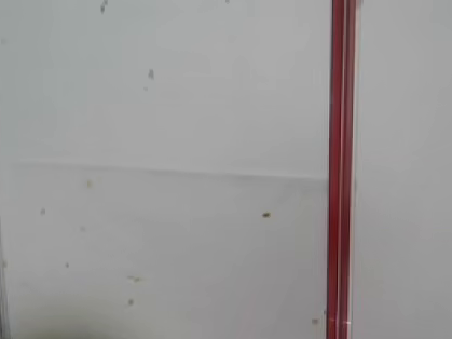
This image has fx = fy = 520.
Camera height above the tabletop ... 24.2 cm.
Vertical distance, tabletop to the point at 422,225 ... 0.0 cm.
